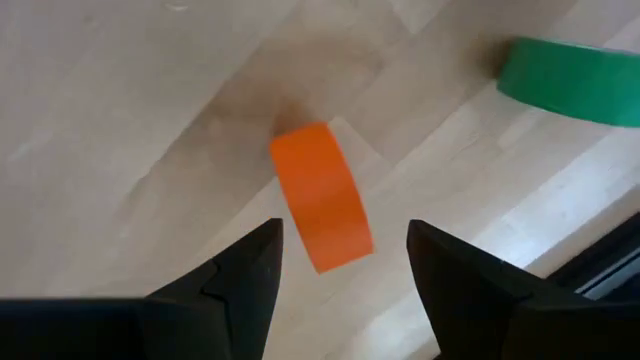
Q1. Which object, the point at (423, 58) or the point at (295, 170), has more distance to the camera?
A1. point at (423, 58)

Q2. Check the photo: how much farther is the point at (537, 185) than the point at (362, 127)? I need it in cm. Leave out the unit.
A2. 4.9

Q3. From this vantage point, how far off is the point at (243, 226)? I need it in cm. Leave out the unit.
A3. 17.6

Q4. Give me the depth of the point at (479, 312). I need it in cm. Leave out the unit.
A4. 6.7

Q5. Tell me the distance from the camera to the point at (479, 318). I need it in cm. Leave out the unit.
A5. 6.7

